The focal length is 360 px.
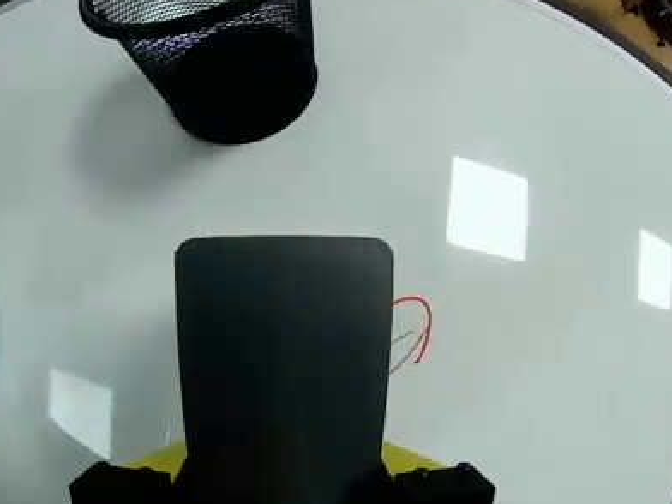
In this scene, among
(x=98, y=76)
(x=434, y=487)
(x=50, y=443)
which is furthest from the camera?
(x=98, y=76)

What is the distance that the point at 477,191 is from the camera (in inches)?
7.10

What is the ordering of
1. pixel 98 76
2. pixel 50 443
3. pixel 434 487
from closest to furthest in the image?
pixel 434 487 < pixel 50 443 < pixel 98 76

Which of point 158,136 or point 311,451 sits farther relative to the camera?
point 158,136

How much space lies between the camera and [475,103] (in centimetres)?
18.8

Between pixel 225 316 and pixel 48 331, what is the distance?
16.5 centimetres

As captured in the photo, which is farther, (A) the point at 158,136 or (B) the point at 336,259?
(A) the point at 158,136

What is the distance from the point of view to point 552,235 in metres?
0.180

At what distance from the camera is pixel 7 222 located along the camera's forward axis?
165 mm

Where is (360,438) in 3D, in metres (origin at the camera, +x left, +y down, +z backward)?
(-0.008, 0.046, -0.082)

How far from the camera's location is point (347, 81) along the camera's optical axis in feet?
0.609

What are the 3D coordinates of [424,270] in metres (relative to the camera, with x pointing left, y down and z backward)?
(-0.043, 0.008, -0.173)

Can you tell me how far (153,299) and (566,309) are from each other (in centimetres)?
22.5

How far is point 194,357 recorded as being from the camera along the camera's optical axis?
0.077 metres

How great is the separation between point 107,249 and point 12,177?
10.9 cm

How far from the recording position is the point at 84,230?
167 millimetres

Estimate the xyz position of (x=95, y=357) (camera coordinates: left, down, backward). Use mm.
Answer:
(130, 54, -158)

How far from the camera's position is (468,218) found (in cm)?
17.8

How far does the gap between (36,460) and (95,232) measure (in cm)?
16.1

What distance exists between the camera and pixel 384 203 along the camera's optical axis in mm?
177

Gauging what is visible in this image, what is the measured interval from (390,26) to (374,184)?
11.1 centimetres

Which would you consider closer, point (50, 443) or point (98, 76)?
point (50, 443)

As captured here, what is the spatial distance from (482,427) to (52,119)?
32.4 centimetres
